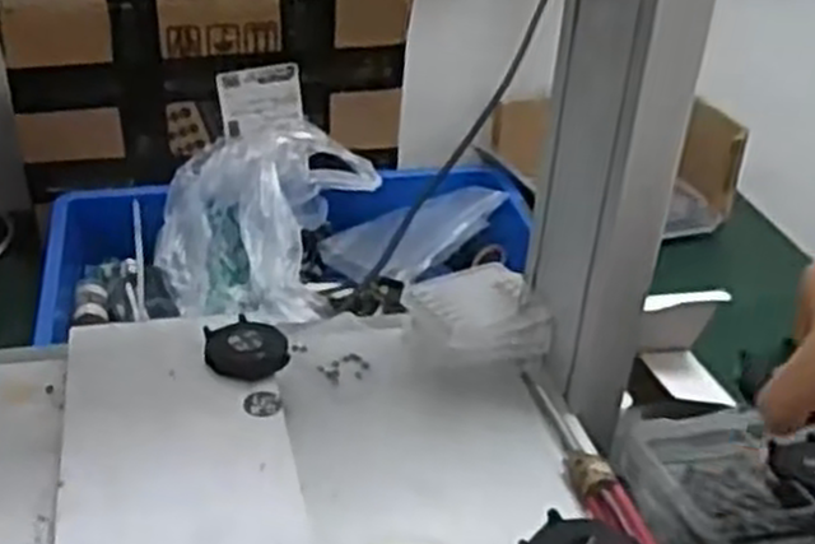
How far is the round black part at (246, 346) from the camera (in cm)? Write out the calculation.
Edge pixels: (203, 350), (290, 350)
Real span ≈ 5.2 cm
Span in the image = 290 - 203 = 87 px
Focal length ≈ 980 px
Distance from the camera = focal length · real span / span in the image = 980 · 5.2 / 87 = 58.6 cm
